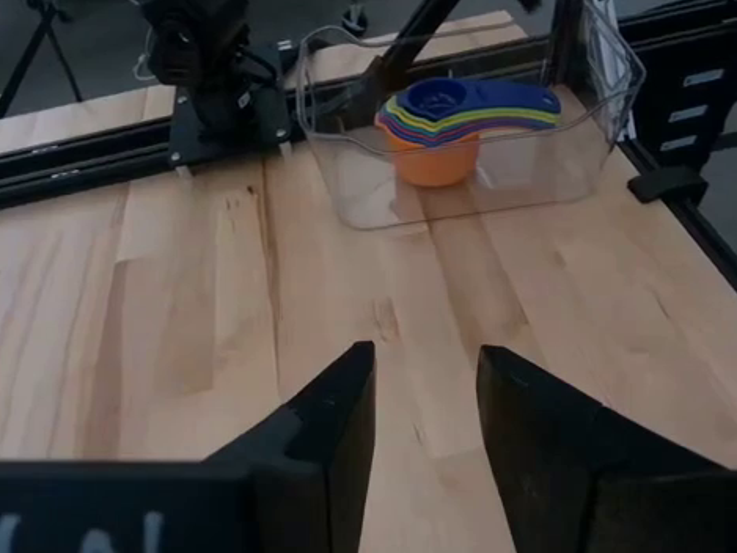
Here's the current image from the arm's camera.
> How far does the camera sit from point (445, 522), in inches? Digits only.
11
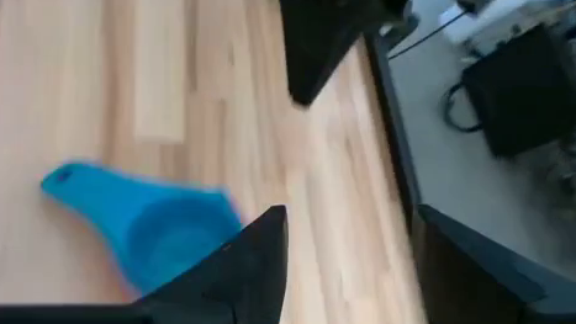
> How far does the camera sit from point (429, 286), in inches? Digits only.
4
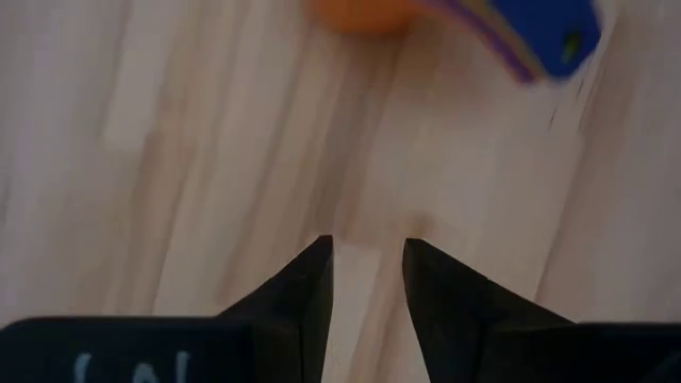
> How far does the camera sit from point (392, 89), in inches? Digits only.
7
